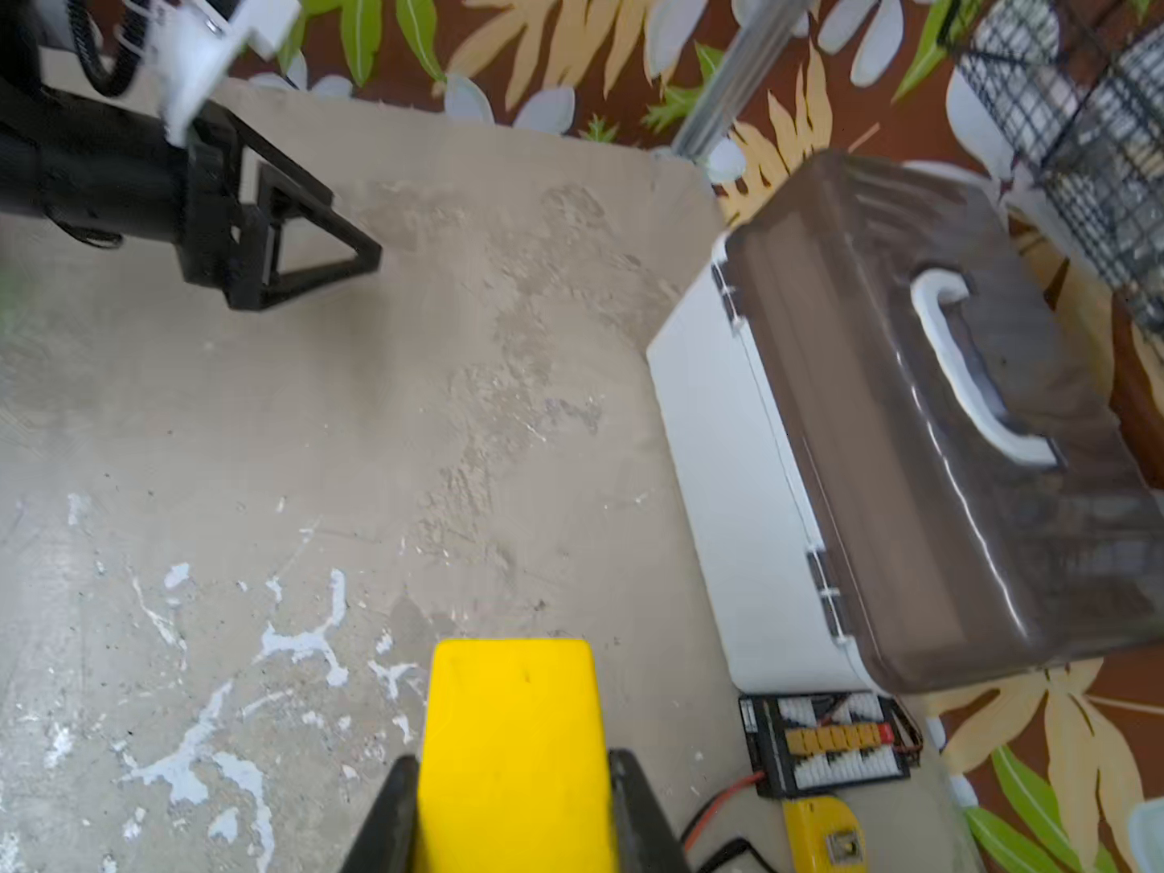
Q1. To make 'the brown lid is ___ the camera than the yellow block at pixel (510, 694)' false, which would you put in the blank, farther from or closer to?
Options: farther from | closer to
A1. closer to

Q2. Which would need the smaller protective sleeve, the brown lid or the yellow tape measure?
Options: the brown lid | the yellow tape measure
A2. the yellow tape measure

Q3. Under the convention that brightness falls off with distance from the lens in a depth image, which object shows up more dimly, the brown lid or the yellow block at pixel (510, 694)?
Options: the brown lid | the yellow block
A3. the brown lid

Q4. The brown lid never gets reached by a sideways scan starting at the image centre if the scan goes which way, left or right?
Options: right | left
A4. left

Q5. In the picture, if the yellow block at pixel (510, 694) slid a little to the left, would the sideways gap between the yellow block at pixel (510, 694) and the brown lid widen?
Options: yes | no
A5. yes

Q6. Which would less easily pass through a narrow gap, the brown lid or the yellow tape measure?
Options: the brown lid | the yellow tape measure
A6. the brown lid

